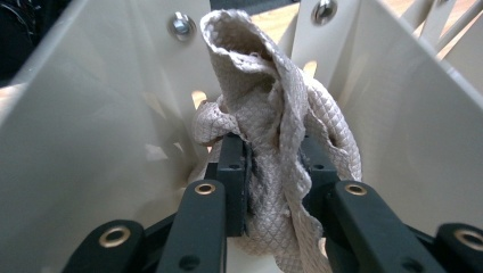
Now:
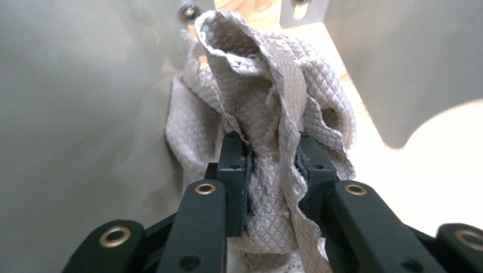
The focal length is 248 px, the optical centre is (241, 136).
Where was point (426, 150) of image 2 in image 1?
hidden
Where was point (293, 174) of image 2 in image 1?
moved
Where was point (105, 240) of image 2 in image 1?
on the gripper
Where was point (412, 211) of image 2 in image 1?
out of view
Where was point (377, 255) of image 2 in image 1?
on the gripper
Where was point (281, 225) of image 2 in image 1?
moved
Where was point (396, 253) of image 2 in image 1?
on the gripper
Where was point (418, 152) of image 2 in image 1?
hidden
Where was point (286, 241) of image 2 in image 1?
moved
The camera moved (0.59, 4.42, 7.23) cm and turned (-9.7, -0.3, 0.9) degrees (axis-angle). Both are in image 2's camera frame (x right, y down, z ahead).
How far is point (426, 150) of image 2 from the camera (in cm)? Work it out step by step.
In image 1: hidden, so can't triangulate
Depth by eye: about 12.0 cm
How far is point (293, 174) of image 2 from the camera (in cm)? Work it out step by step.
In image 1: it moved, so can't triangulate
Depth by eye: about 7.8 cm
